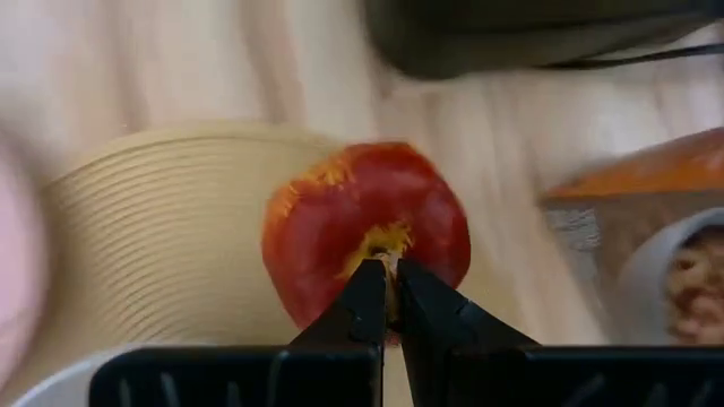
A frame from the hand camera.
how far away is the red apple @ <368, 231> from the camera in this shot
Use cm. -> Approx. 10.6 cm.
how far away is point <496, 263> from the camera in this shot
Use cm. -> Approx. 23.1 cm.
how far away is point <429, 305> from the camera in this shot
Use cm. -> Approx. 7.4 cm.
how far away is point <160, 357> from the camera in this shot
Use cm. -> Approx. 3.5 cm.
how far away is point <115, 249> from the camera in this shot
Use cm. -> Approx. 21.1 cm.
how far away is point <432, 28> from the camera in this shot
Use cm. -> Approx. 17.5 cm.
